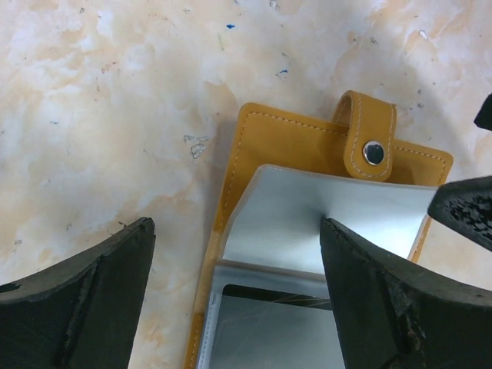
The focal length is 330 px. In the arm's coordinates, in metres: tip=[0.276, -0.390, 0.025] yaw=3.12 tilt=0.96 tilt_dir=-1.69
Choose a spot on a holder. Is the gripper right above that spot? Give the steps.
Holder: at (274, 146)
Spot straight below the gripper: (236, 227)
Gap right in the image ≈ 0.014 m
Gap up in the image ≈ 0.034 m
Image right, in the arm's axes = (cos(yaw), sin(yaw)) = (cos(3.12), sin(3.12)) = (-1.000, 0.022)
Image up, in the arm's axes = (-sin(yaw), cos(yaw)) = (-0.022, -1.000)
Move = gap right × image right + gap up × image up = 0.014 × (-1.000, 0.022) + 0.034 × (-0.022, -1.000) = (-0.015, -0.034) m
New position = tip + move = (0.276, -0.390) + (-0.015, -0.034) = (0.261, -0.424) m
Distance to move = √((-0.015)² + (-0.034)²) = 0.037 m
Lined up (within 0.02 m)? 0.037 ≥ 0.02, so no
